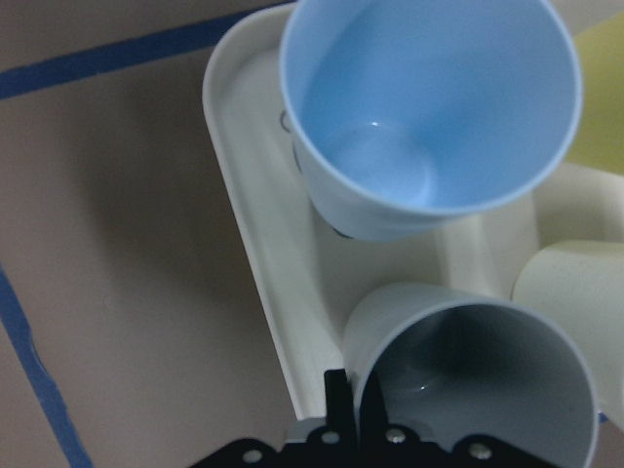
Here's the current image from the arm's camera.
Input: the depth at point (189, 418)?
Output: 21 cm
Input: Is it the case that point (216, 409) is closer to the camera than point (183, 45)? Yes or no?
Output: no
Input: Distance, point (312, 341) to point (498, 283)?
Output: 9 cm
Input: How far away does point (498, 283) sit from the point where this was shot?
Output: 22 cm
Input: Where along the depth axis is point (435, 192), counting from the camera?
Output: 18 cm
